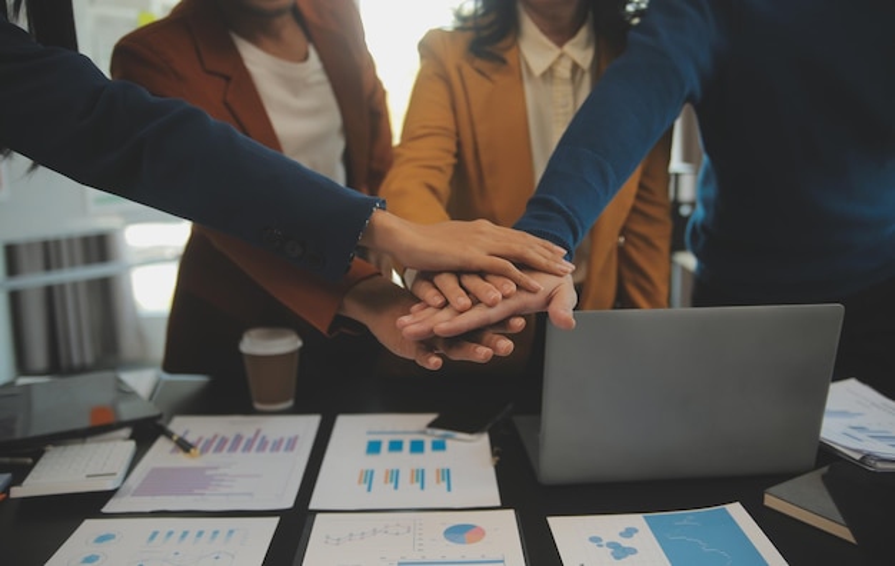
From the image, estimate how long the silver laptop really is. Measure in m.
0.35 metres

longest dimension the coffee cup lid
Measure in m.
0.08 metres

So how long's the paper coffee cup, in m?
0.11 metres

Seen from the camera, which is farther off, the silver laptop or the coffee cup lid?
the coffee cup lid

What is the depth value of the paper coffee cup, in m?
1.33 metres

